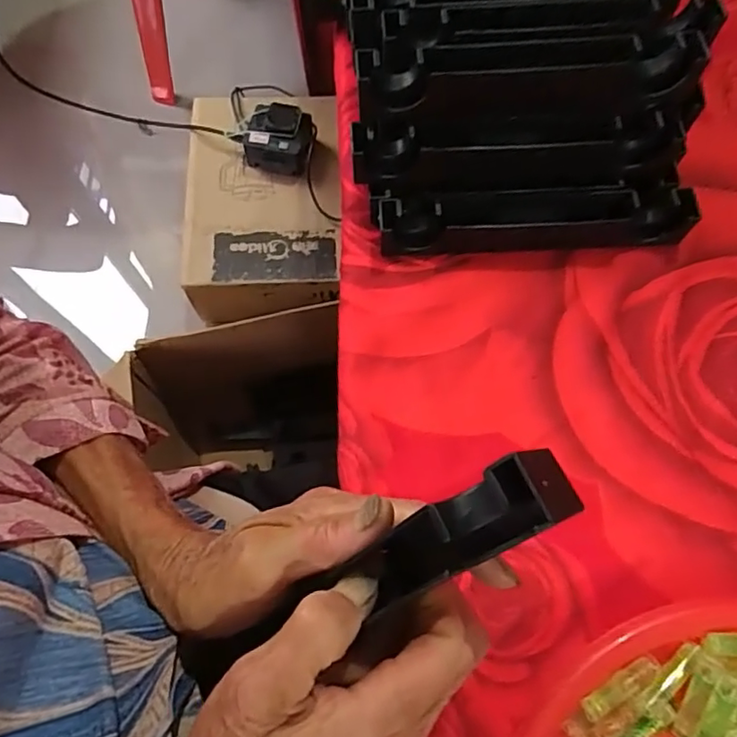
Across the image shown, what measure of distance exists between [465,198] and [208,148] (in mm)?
565

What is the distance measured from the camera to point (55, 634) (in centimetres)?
22.0

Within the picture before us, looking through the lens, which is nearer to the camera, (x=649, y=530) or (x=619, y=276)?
(x=649, y=530)

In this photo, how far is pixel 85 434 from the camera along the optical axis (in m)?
0.301

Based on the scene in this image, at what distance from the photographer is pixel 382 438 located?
1.115 ft

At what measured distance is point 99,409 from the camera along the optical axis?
1.059 feet

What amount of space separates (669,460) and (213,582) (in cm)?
25.9

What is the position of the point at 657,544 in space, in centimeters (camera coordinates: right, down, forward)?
(15.6, 9.5, 30.8)

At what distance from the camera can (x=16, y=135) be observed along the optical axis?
3.962ft

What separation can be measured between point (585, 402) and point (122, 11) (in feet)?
4.611

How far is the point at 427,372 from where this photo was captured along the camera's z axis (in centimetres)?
35.4

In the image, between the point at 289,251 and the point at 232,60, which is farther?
the point at 232,60

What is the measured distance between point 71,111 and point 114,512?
115.9cm

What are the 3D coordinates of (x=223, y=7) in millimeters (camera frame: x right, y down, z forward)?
(-337, -837, 1326)

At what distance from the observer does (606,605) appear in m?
0.292

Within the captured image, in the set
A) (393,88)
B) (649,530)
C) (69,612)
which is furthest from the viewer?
(393,88)

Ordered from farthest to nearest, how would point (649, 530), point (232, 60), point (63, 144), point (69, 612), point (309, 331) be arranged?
1. point (232, 60)
2. point (63, 144)
3. point (309, 331)
4. point (649, 530)
5. point (69, 612)

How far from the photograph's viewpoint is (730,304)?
14.58 inches

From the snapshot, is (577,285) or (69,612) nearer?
(69,612)

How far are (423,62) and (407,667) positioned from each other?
1.042 feet

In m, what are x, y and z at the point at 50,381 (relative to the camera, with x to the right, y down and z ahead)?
(-0.175, 0.007, 0.315)

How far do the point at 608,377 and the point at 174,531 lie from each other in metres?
0.261

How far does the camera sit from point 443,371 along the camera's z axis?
0.354m
